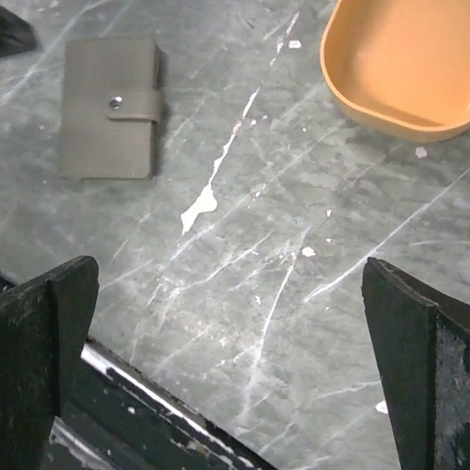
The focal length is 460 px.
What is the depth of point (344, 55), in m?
0.295
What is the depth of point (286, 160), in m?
0.311
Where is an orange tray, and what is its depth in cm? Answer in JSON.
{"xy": [423, 38], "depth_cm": 29.0}
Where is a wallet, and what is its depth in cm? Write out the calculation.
Pixel: (111, 107)
Endpoints: (110, 38), (110, 178)
Apparent size = 178 - 38 = 140 px
True size: about 10.8 cm
Depth = focal length * true size / apparent size = 460 * 10.8 / 140 = 35.5 cm
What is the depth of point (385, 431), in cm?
28.2
